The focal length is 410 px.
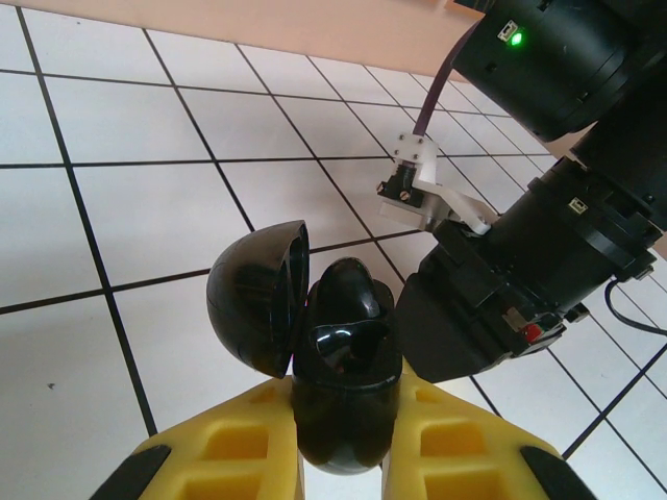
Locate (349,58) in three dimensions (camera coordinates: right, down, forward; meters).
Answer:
(0.025, -0.270, 0.572)

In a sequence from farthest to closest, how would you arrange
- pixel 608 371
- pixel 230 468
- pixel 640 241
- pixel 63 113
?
pixel 608 371 → pixel 63 113 → pixel 640 241 → pixel 230 468

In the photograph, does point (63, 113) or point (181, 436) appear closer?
point (181, 436)

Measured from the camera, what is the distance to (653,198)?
16.6 centimetres

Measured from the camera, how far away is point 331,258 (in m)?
0.306

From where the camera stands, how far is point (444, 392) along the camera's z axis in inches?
3.14

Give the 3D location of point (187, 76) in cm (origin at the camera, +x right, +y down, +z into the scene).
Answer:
(-13.5, -16.4, 38.3)

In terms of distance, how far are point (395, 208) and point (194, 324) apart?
0.135 m

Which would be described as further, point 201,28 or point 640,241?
point 201,28

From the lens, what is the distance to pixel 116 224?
248 mm

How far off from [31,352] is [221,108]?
25.9 centimetres

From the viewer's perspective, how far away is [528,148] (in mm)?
655

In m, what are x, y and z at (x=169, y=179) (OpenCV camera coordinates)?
(-0.114, -0.051, 0.290)

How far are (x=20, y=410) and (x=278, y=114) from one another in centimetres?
32.1

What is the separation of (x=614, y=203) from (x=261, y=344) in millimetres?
173

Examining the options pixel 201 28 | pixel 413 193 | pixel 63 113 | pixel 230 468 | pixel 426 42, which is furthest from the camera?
pixel 426 42

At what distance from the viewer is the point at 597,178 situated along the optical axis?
178mm

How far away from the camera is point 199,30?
439 mm

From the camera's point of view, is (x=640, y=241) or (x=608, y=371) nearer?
(x=640, y=241)

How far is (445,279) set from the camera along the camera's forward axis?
0.703 ft

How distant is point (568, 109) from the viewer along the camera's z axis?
16.5cm

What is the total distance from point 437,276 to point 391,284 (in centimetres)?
9.7

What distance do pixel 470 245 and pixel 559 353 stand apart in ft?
0.720
